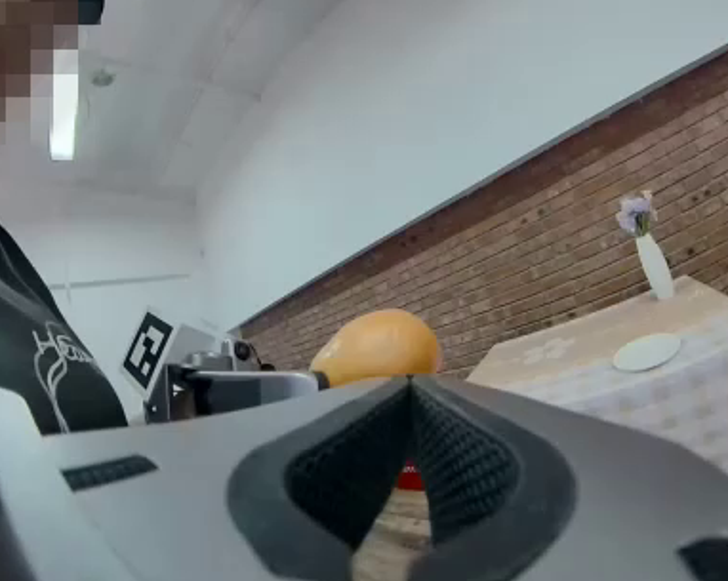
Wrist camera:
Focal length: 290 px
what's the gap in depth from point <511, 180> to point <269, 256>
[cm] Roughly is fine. 116 centimeters
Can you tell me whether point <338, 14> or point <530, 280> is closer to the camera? Point <530, 280>
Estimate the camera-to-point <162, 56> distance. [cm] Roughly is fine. 153 centimeters
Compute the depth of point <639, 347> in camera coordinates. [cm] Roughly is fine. 49 centimeters
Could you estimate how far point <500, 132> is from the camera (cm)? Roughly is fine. 100 centimeters
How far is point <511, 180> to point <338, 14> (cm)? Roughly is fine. 169 centimeters
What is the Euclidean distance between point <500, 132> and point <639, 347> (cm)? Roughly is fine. 96 centimeters
